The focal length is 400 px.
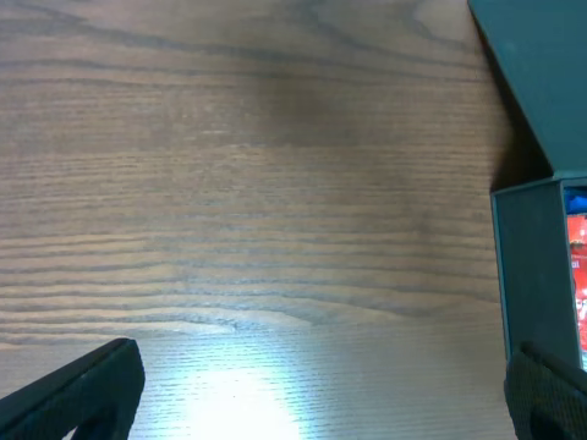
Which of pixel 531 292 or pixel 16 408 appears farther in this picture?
pixel 531 292

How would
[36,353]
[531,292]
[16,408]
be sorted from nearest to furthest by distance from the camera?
[16,408]
[531,292]
[36,353]

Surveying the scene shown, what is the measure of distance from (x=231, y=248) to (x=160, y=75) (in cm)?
14.7

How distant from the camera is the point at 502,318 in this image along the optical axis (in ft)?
1.04

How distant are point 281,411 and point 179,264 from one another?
139 millimetres

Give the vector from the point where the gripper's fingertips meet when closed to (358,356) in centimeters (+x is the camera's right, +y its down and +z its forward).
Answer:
(4.6, 7.4, 21.7)

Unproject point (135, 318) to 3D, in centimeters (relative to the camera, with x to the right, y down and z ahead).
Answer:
(-11.9, 7.5, 30.8)

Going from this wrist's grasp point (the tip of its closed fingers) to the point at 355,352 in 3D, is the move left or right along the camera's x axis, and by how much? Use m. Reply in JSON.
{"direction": "right", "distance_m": 0.044}

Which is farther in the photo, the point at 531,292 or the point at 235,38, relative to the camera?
the point at 235,38

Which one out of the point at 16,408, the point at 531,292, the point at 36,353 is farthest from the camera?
the point at 36,353

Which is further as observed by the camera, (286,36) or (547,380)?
(286,36)

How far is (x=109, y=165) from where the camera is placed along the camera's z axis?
31.4 centimetres

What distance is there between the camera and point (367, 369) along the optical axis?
31.2 centimetres

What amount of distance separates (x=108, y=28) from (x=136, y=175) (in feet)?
0.39

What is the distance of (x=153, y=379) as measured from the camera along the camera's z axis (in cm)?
30.6

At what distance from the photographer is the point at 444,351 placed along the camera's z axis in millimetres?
314

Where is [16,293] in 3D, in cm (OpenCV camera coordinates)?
(-20.5, 5.5, 30.7)

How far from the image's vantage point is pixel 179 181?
0.32 metres

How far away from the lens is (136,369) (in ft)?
0.32

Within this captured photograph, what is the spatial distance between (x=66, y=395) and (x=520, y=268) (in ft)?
1.00

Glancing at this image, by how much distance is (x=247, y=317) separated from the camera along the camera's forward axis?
0.31m

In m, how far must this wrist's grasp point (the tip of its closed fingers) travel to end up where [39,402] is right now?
0.06

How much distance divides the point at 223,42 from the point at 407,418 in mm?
336

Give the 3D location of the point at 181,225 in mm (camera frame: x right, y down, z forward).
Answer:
(-86, 4, 313)

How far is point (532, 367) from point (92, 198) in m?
0.31

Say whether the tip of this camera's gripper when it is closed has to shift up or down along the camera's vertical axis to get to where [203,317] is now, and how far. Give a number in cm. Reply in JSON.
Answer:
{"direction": "down", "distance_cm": 4.1}

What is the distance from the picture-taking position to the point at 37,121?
314 millimetres
